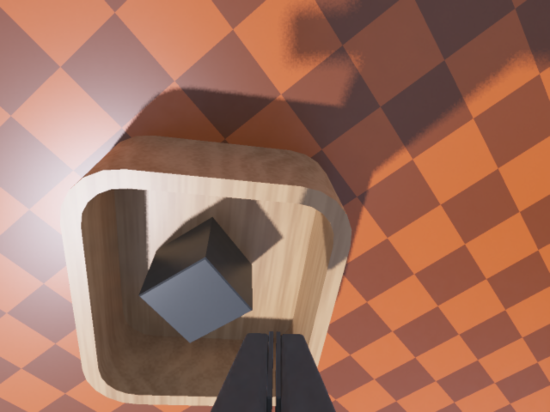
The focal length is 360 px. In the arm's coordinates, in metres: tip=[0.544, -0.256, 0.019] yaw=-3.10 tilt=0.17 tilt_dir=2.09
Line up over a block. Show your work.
Block: at (199, 281)
Spot straight below the gripper: (265, 241)
Offset right in the image ~ -0.024 m
Offset up in the image ~ 0.003 m
Image right, in the arm's axes = (cos(yaw), sin(yaw)) = (cos(-3.10), sin(-3.10)) = (-0.999, -0.042)
Image up, in the arm's axes = (-sin(yaw), cos(yaw)) = (0.042, -0.999)
Move = offset right * image right + offset up * image up = -0.024 * (-0.999, -0.042) + 0.003 * (0.042, -0.999) = (0.024, -0.002) m
Goal = tip + move = (0.544, -0.256) + (0.024, -0.002) = (0.568, -0.258) m
Distance to move = sqrt(0.024**2 + (-0.002)**2) = 0.024 m
Already lined up (within 0.02 m)? 0.024 >= 0.02, so no
